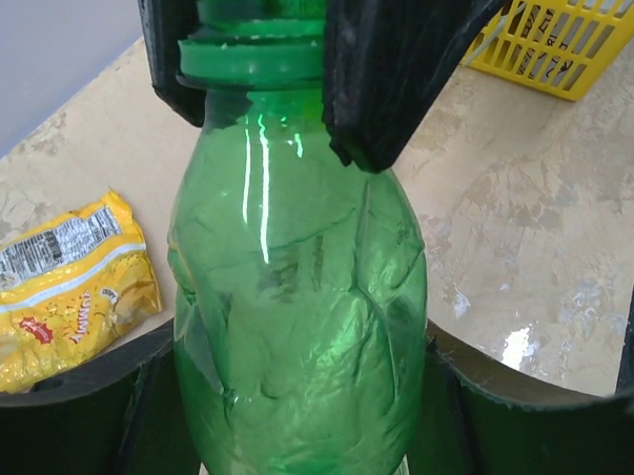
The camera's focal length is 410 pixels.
[request] nearer the camera? point (545, 350) or the green bottle seen at (302, 297)
[reply] the green bottle seen at (302, 297)
[request] In this picture, how far from the camera is point (452, 283)? Give it in m.
[reply] around 0.391 m
[request] How far is the green bottle seen at (302, 297) from point (369, 447)? Give it in m.
[reply] around 0.035 m
